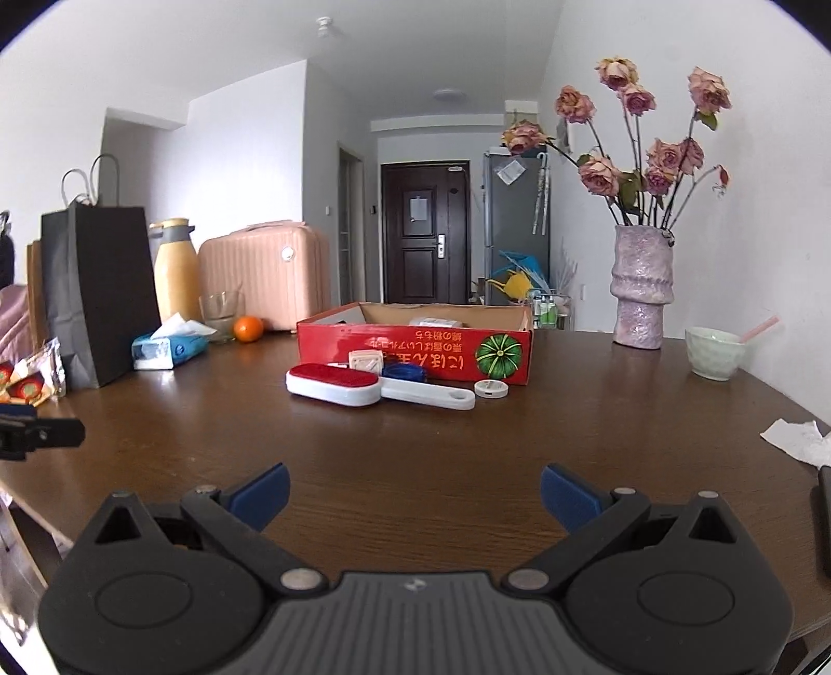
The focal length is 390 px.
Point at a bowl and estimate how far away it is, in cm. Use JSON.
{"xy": [714, 353], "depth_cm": 46.7}
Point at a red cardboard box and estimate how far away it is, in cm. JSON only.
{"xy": [416, 353], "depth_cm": 50.6}
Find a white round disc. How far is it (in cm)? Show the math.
Location: (491, 388)
Edges: (473, 389), (508, 389)
Apparent size = 508 - 473 = 35 px
Real size ≈ 4.2 cm
Distance = focal length * real size / apparent size = 390 * 4.2 / 35 = 46.8 cm
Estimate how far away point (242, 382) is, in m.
0.515
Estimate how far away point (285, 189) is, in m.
2.780
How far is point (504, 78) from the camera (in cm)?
273.5
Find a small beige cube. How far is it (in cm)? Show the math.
Location: (366, 360)
Edges: (348, 362), (383, 364)
Apparent size = sqrt((383 - 348)^2 + (364 - 362)^2) = 35 px
Real size ≈ 4.4 cm
Distance = focal length * real size / apparent size = 390 * 4.4 / 35 = 49.0 cm
